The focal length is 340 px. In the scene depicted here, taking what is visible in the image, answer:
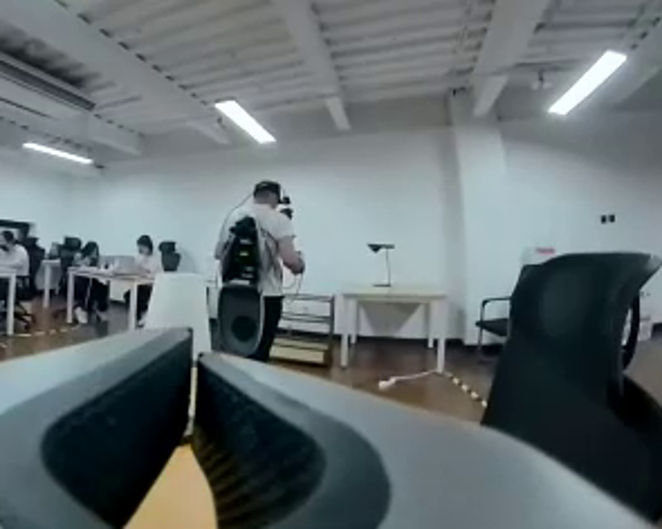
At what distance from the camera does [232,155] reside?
4.13 m

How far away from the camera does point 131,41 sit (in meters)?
2.19

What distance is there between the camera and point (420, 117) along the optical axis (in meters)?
4.08

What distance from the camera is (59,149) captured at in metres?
3.48

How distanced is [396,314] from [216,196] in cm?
254.5

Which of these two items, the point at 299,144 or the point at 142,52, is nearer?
the point at 142,52

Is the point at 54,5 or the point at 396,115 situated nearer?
the point at 54,5

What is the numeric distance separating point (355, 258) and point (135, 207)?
2970 mm

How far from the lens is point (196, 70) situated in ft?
9.34

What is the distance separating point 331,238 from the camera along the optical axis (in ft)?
13.43

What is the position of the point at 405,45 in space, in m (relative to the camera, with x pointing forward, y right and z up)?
(3.026, 0.875, 2.057)

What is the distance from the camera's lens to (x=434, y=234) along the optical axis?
13.303ft

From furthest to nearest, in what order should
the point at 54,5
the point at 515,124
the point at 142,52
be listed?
the point at 515,124, the point at 142,52, the point at 54,5

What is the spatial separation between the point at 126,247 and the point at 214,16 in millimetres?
3283

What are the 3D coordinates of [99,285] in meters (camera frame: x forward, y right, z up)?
(3.353, -2.556, -0.397)

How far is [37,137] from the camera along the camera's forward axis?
10.484ft

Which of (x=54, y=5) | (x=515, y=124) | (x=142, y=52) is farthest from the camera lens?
(x=515, y=124)

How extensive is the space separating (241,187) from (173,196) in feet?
3.11

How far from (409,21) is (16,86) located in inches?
159.82

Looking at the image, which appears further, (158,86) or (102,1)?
(158,86)

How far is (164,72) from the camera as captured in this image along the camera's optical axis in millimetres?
2771

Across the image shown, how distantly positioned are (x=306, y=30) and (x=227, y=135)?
216.0 cm

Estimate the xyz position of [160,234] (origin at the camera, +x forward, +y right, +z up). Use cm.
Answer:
(407.8, -218.8, 31.2)
